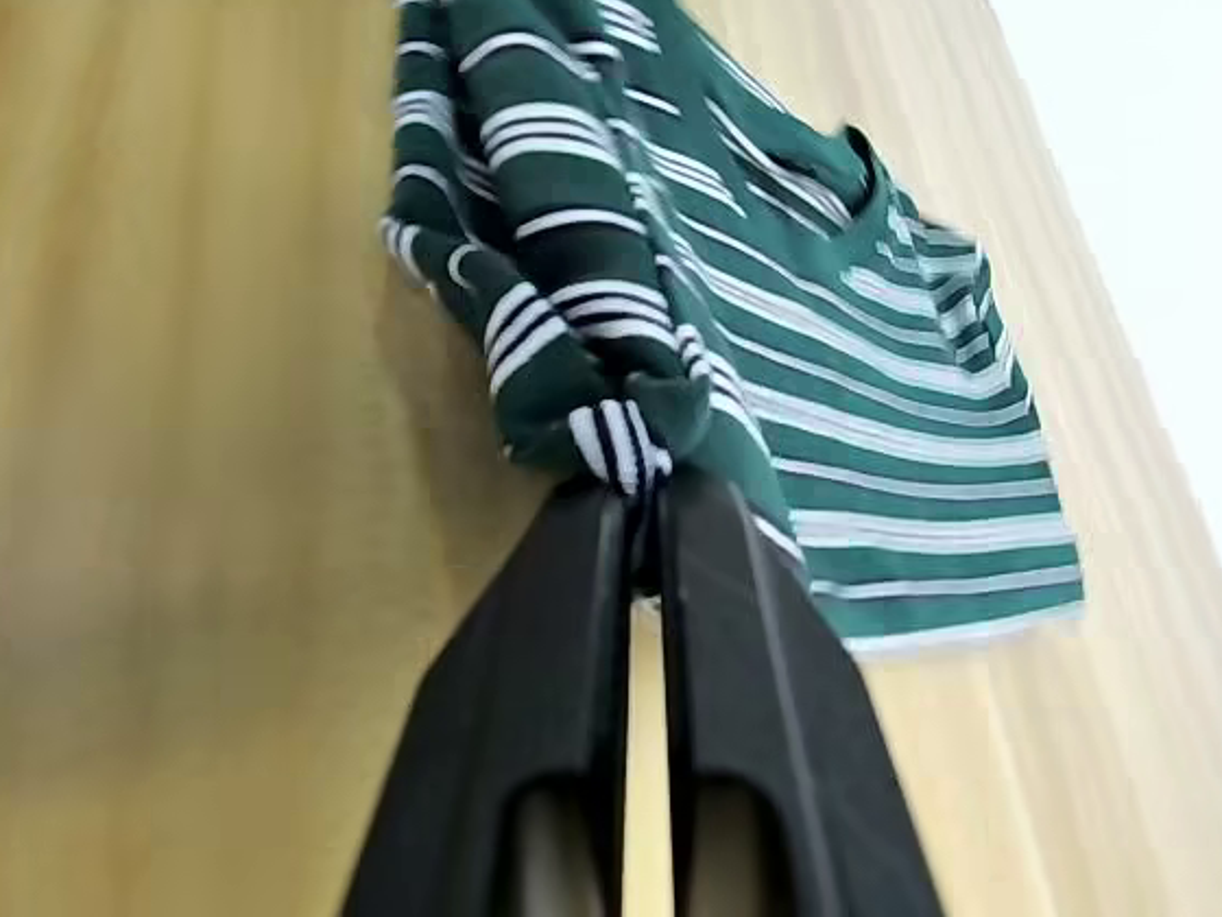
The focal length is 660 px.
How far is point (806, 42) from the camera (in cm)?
34.5
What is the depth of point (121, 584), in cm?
10.8
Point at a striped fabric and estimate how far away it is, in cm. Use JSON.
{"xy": [771, 339], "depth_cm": 22.6}
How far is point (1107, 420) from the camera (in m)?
0.443
